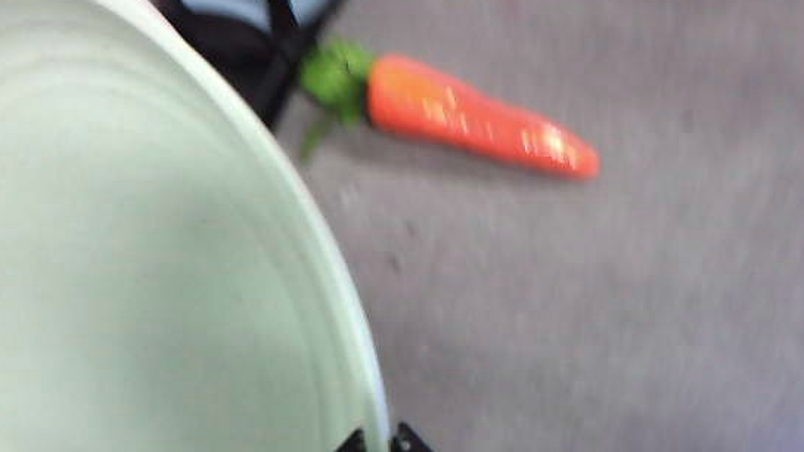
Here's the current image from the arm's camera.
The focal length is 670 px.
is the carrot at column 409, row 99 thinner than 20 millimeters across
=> No
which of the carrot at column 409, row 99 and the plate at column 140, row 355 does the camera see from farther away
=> carrot
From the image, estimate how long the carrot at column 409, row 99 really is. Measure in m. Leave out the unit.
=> 0.186
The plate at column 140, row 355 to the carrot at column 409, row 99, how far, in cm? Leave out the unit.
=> 28.1
